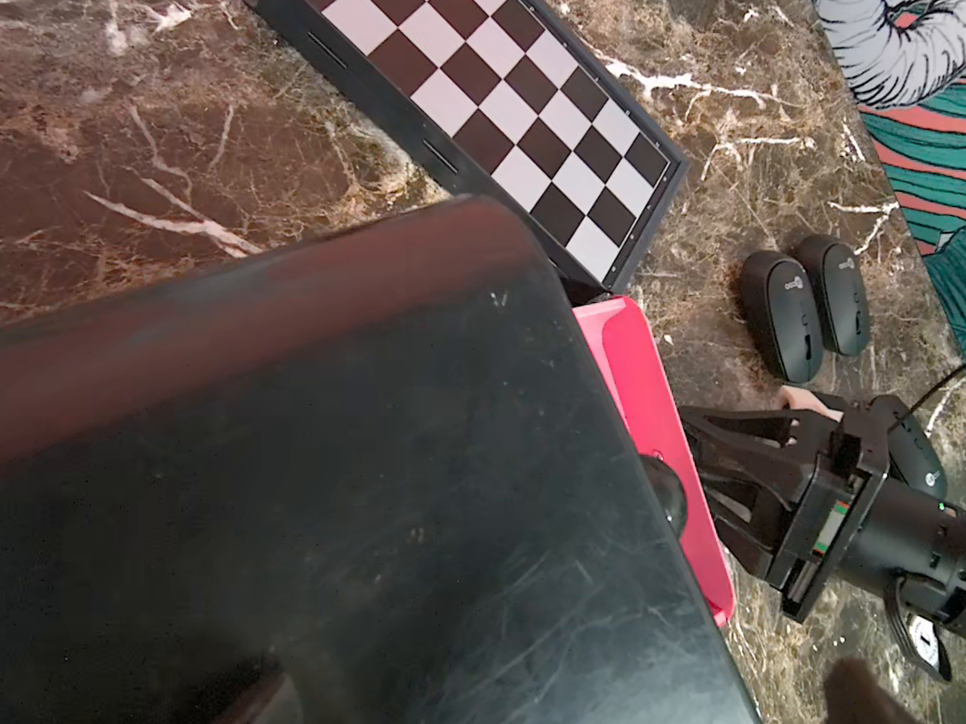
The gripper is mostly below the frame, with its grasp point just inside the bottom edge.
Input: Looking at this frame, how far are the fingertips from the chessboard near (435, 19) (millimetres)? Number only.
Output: 332
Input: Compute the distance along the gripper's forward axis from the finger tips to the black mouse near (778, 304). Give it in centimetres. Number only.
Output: 33.4
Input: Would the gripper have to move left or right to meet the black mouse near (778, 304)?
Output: right
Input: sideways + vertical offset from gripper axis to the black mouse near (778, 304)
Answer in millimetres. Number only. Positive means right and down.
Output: 156, 68
